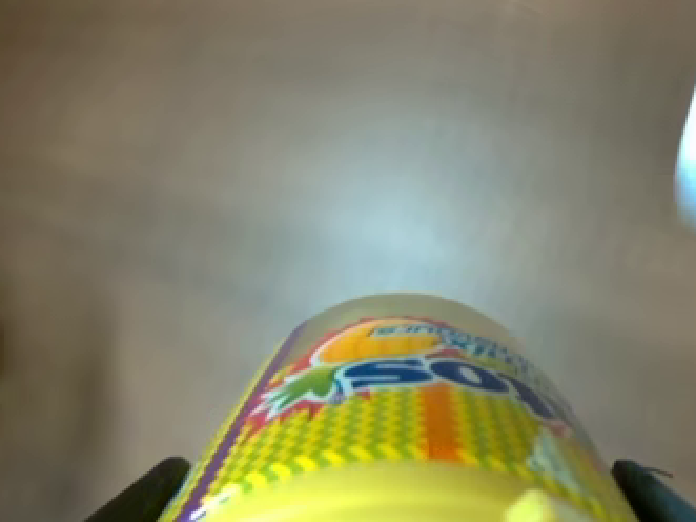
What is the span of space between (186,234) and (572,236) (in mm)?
241

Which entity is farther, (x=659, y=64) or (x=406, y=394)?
(x=659, y=64)

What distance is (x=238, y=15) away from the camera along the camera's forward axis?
45.2 cm

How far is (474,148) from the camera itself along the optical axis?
34.0 centimetres

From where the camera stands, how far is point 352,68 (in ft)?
1.29

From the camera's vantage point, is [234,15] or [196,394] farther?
[234,15]

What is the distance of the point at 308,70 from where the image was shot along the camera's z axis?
16.14 inches

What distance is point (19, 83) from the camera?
571mm

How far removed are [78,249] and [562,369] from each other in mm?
342

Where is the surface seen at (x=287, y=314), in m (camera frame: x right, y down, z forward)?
(-0.032, 0.029, 0.379)

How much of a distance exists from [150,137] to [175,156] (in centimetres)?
3.2

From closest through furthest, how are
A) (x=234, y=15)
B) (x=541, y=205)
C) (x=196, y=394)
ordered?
(x=541, y=205) < (x=196, y=394) < (x=234, y=15)

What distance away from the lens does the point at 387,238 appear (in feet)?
1.17

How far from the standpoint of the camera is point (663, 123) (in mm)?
292

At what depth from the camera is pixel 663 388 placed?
271mm

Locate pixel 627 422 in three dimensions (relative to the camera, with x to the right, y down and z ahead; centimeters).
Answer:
(11.6, 6.7, 27.6)

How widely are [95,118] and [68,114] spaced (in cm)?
3.4

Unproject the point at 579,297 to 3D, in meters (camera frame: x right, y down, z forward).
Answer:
(0.103, 0.016, 0.297)

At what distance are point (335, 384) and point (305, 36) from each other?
0.37m

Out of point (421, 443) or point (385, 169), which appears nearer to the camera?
point (421, 443)

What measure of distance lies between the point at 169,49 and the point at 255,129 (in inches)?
4.43

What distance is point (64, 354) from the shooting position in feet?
1.54

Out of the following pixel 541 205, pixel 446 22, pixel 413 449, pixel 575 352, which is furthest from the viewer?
pixel 446 22
